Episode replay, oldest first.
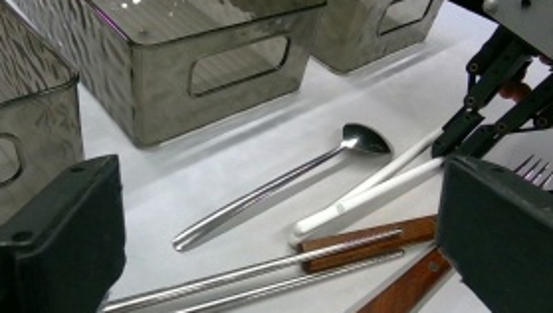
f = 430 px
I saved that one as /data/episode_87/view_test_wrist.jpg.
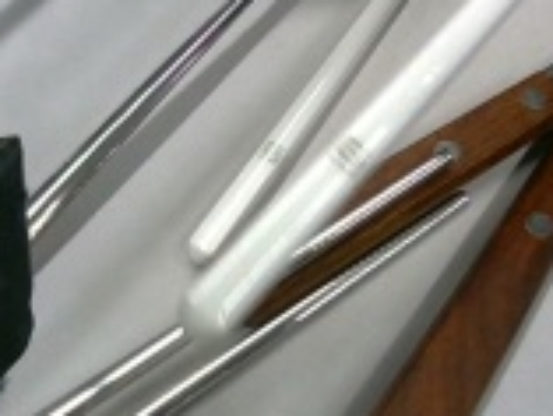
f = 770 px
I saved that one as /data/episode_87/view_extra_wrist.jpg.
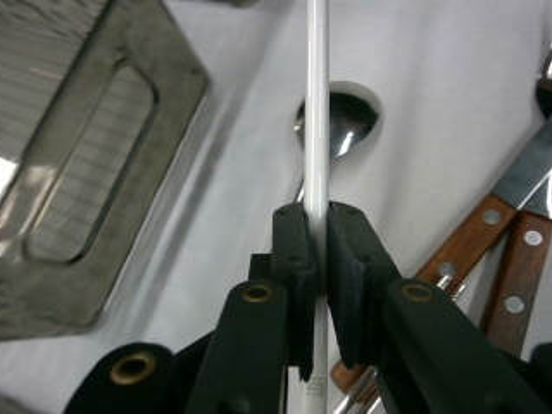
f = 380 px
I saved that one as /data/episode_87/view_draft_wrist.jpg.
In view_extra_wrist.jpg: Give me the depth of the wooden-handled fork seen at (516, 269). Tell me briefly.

17.0 centimetres or so.

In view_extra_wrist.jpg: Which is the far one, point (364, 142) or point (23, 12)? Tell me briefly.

Looks like point (23, 12).

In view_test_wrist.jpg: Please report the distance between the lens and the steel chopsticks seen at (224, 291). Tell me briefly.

21.5 centimetres or so.

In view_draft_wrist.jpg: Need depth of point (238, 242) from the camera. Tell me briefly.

Roughly 17.7 centimetres.

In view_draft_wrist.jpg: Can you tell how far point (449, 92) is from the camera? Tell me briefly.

Roughly 17.3 centimetres.

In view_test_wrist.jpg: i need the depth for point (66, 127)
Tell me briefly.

20.2 centimetres from the camera.

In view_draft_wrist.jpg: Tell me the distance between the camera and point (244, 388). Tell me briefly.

Approximately 4.9 centimetres.

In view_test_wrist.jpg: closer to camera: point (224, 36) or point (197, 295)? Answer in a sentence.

I'd say point (197, 295).

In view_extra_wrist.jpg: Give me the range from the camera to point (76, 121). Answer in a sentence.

It's roughly 19.1 centimetres from the lens.

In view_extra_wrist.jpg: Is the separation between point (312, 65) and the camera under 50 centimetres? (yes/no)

yes

